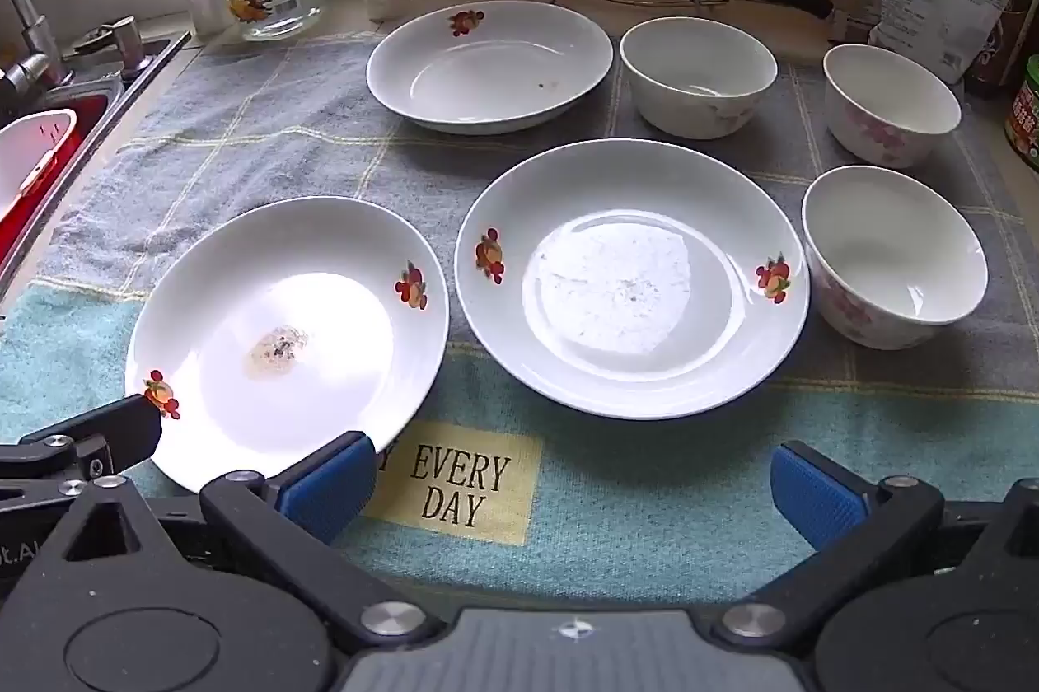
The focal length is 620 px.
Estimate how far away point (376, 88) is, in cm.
40.0
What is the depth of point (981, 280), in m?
0.275
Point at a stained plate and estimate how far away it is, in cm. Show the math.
Pixel: (630, 278)
Opposite edges: (456, 279), (808, 279)
Size in the image = 808 - 456 = 352 px
Real size ≈ 17.8 cm
Distance from the camera = focal length × real size / size in the image = 620 × 17.8 / 352 = 31.4 cm
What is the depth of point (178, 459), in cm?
24.0
